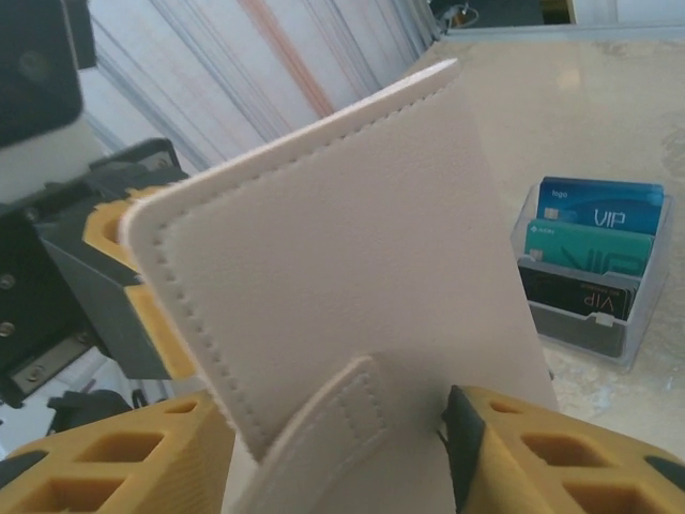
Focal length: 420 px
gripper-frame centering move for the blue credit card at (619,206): 21 cm right, 4 cm down.
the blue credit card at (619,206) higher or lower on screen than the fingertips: Higher.
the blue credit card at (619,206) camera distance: 32 cm.
